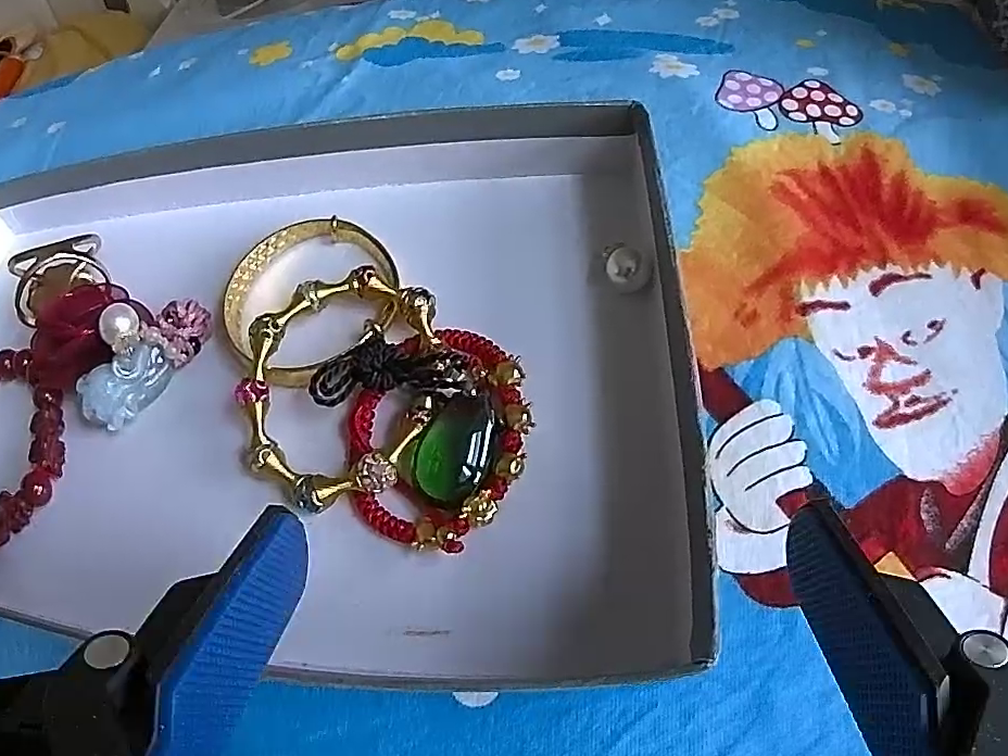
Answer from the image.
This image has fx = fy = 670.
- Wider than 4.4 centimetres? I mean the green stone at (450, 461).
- No.
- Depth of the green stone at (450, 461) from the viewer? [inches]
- 6.7 inches.
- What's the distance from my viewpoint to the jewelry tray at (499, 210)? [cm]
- 22.4 centimetres.
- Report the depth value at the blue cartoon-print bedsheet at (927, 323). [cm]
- 19.8 centimetres.
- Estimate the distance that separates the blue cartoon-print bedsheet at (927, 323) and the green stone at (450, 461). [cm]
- 15.8 centimetres.
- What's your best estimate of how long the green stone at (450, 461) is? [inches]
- 1.2 inches.
